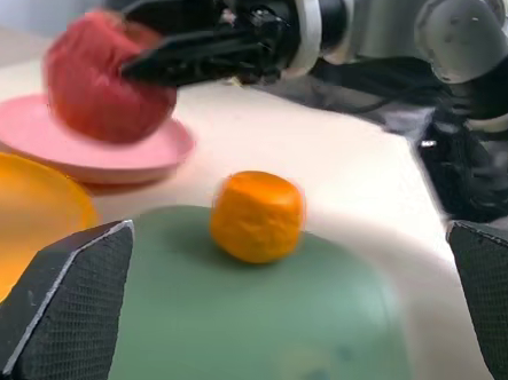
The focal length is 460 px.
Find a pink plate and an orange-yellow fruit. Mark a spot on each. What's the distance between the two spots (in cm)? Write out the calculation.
Pink plate: at (22, 121), depth ~ 43.3 cm
Orange-yellow fruit: at (258, 213), depth ~ 30.7 cm
Difference across the image ~ 24.0 cm
Depth difference = 43.3 - 30.7 = 12.6 cm
Distance = sqrt(difference across the image**2 + depth difference**2) = sqrt(24.0**2 + 12.6**2) = 27.1 cm
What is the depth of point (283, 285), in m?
0.32
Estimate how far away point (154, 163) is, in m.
0.45
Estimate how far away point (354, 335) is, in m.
0.29
